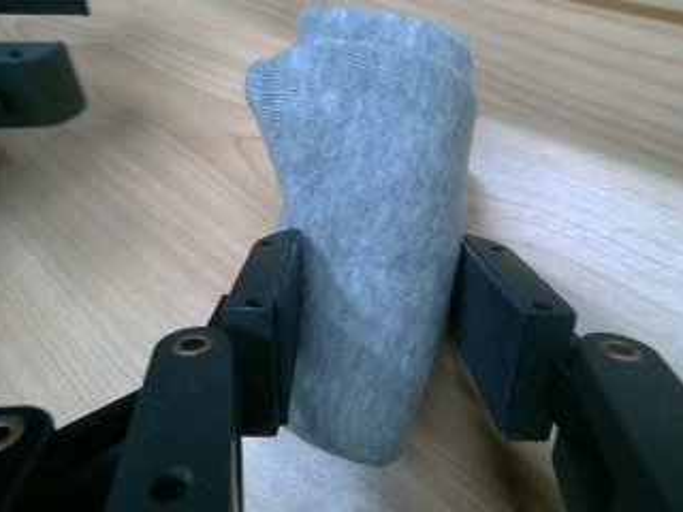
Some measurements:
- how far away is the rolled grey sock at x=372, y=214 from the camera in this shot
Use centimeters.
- 8.4cm
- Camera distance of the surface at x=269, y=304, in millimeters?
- 68mm
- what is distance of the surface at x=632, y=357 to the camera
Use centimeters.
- 6.2cm
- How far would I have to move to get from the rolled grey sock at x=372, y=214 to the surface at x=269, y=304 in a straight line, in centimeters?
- 2.7cm
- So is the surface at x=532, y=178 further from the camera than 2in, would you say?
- Yep
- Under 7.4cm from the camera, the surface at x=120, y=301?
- Nope
